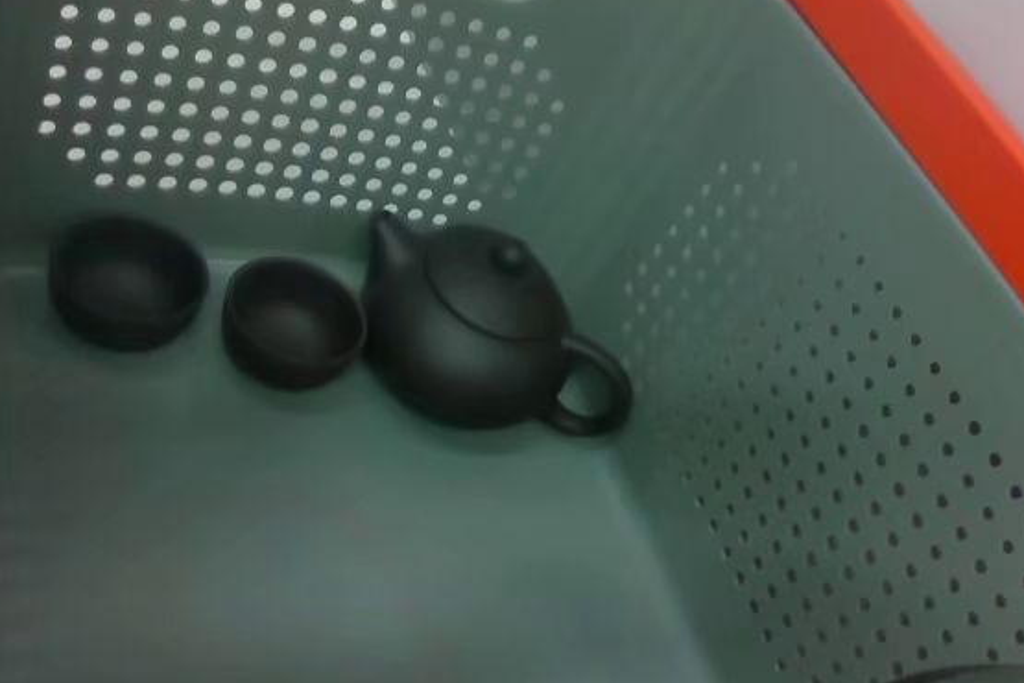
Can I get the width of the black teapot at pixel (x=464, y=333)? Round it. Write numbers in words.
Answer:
eight centimetres
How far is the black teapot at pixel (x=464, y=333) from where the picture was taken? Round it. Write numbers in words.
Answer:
thirty-seven centimetres
